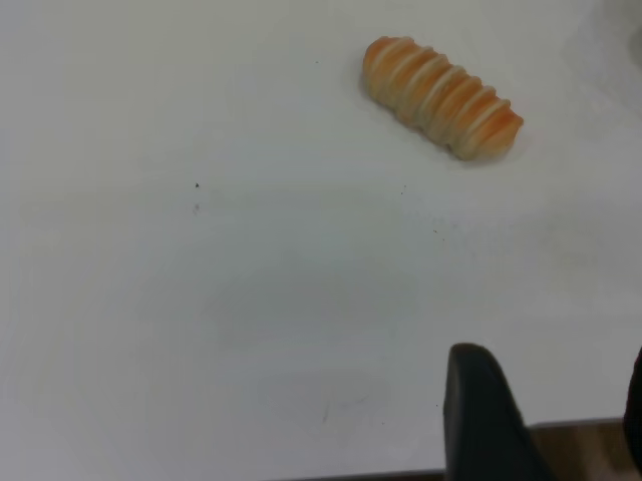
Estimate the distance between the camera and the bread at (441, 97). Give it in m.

0.495

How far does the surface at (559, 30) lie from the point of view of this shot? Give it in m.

0.579

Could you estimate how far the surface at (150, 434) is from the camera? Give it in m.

0.413

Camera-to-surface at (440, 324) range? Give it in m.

0.450

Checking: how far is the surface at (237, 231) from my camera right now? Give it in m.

0.480

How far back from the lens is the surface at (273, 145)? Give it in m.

0.516

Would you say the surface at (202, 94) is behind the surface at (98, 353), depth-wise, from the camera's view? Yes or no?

yes

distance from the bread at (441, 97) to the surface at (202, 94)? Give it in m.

0.206

